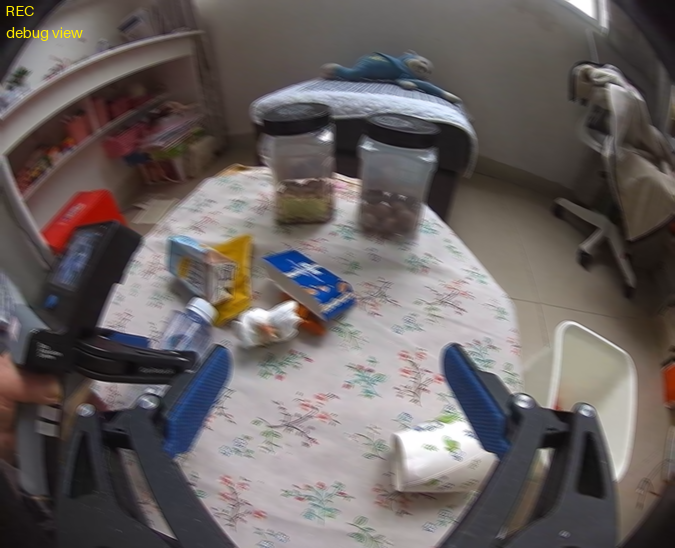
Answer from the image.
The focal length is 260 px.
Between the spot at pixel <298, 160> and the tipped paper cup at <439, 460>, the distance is 0.343 meters.
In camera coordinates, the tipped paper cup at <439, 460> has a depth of 0.142 meters.
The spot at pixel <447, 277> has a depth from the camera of 0.317 meters.
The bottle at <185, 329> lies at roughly 0.223 meters from the camera.
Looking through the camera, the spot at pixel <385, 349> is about 0.257 meters away.
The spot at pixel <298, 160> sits 0.302 meters from the camera.
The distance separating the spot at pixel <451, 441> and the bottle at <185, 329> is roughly 0.255 meters.
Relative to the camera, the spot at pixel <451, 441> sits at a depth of 0.151 meters.
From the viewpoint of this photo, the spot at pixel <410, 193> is 0.303 meters away.
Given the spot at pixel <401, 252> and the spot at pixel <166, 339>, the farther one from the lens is the spot at pixel <401, 252>.
